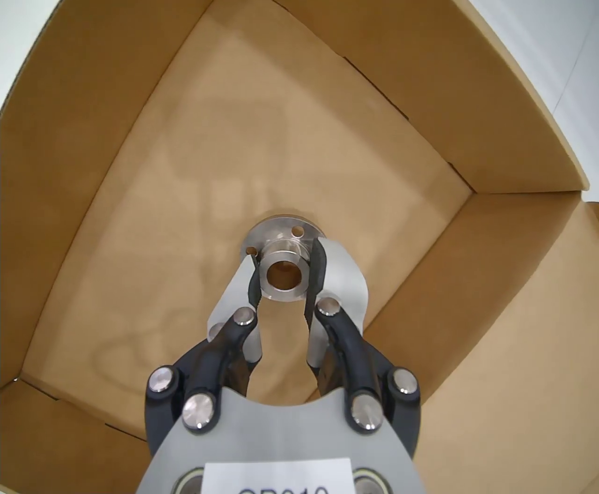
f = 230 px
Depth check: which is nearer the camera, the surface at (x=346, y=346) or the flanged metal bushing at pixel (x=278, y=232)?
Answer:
surface at (x=346, y=346)
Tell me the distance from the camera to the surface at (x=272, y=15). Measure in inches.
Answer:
4
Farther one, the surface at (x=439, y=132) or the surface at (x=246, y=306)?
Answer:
surface at (x=439, y=132)
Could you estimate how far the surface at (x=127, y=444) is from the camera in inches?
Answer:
7
